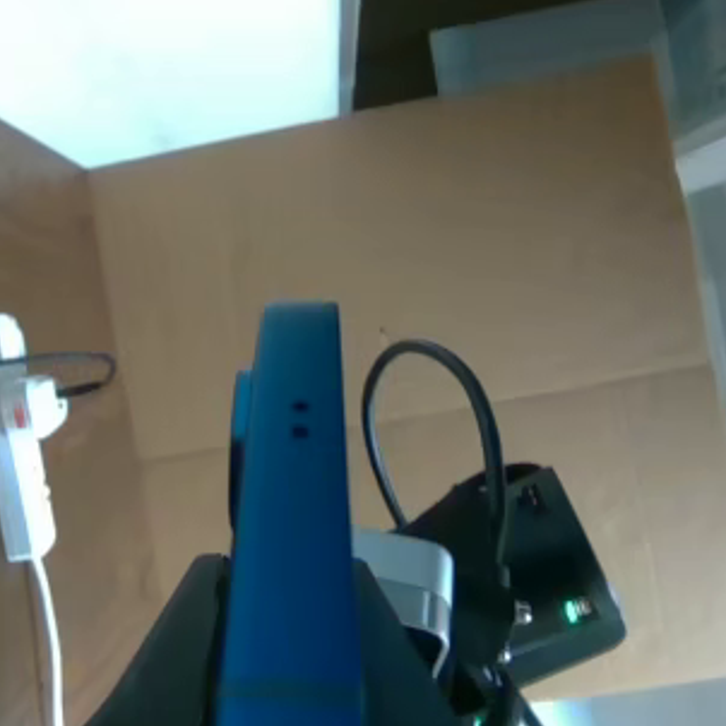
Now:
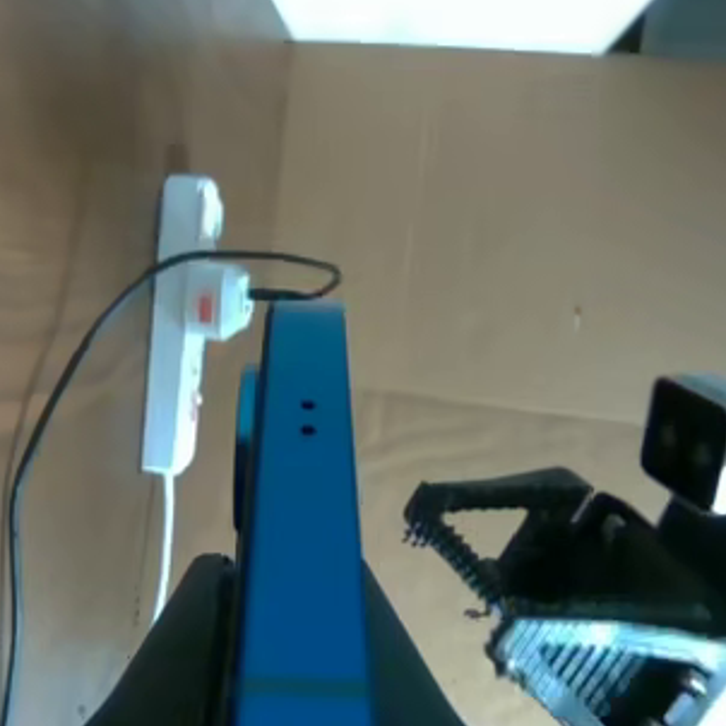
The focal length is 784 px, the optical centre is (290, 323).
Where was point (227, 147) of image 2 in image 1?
[30, 286]
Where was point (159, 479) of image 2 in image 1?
[28, 564]
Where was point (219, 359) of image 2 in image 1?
[76, 456]
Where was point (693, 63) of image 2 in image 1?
[409, 108]
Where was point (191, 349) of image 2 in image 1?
[23, 451]
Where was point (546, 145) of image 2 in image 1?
[316, 202]
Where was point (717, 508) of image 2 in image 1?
hidden
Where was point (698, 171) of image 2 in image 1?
[440, 191]
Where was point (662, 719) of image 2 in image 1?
hidden
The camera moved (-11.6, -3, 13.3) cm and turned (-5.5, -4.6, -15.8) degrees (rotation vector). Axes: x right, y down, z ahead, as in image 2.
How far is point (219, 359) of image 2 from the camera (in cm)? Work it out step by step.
Same point in image 1: (76, 456)
Lens distortion: small
Without the rotation = (76, 456) rotated by (5.5, 4.6, 15.8) degrees = (126, 326)
Shift in x = 126 − 219 = -93 px
Pixels from centre = 126 − 290 = -164 px
Depth = (focal length × move right − pixels from centre × move ahead) ÷ shift = (784 × (-11.6) − (-164) × 13.3) ÷ (-93) = (-9094.4 − (-2181.2)) ÷ (-93) = -6913.2 ÷ (-93) = 74.3 cm
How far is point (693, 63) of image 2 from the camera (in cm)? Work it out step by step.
Same point in image 1: (409, 108)
Lens distortion: small
Without the rotation = (409, 108) rotated by (5.5, 4.6, 15.8) degrees = (546, 73)
Shift in x = 546 − 693 = -147 px
Pixels from centre = 546 − 290 = 256 px
Depth = (focal length × move right − pixels from centre × move ahead) ÷ shift = (784 × (-11.6) − 256 × 13.3) ÷ (-147) = (-9094.4 − 3404.8) ÷ (-147) = -12499.2 ÷ (-147) = 85.0 cm
